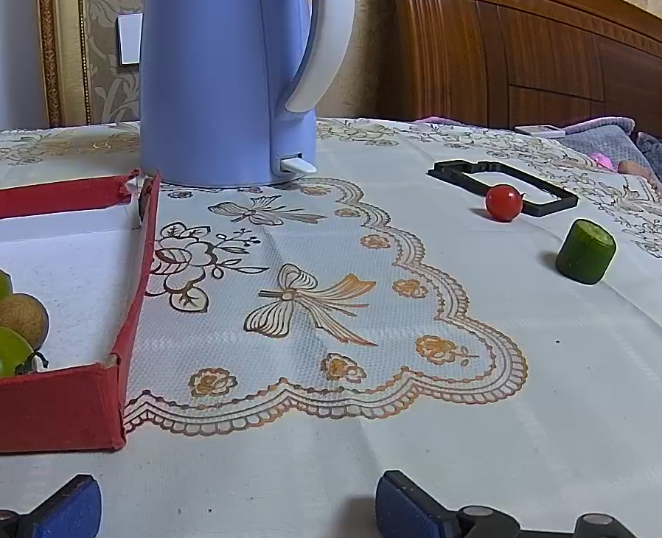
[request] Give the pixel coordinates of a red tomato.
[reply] (502, 203)
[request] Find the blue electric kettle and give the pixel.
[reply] (231, 48)
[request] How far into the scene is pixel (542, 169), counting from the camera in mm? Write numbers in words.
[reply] five hundred fifty-six millimetres
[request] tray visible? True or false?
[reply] true
